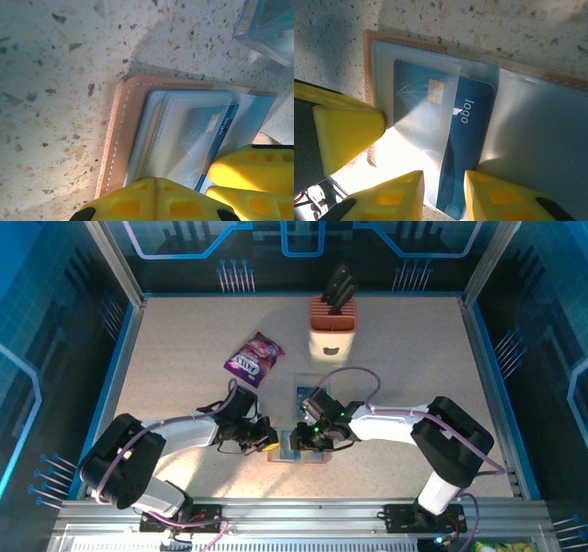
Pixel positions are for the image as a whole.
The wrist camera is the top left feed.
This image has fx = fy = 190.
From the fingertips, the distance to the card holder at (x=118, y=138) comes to 0.037 m.
